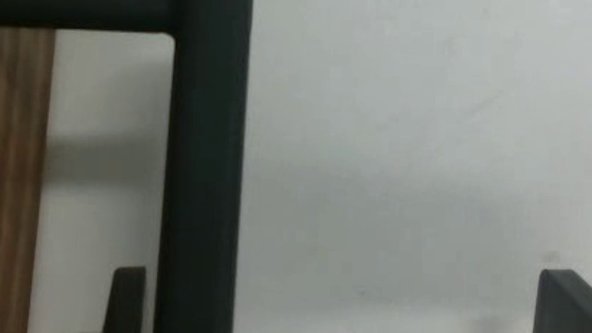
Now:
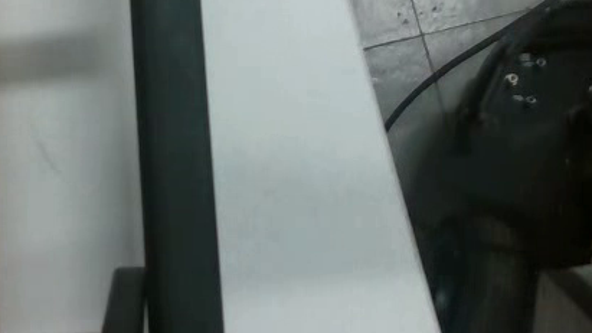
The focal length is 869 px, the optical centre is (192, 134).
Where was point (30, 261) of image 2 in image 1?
out of view
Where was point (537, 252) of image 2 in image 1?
out of view
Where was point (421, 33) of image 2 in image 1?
out of view
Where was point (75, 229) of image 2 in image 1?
out of view
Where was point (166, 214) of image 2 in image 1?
moved
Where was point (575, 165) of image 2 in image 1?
out of view
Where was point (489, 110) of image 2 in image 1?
out of view
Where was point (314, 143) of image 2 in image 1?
out of view
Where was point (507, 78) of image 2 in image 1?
out of view
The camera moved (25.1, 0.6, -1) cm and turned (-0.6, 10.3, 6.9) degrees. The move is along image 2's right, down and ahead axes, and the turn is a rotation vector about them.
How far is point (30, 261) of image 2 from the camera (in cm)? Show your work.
In image 1: out of view, so can't triangulate
Depth: about 24.5 cm
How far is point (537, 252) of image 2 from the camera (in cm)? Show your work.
In image 1: out of view, so can't triangulate
Depth: about 65.8 cm
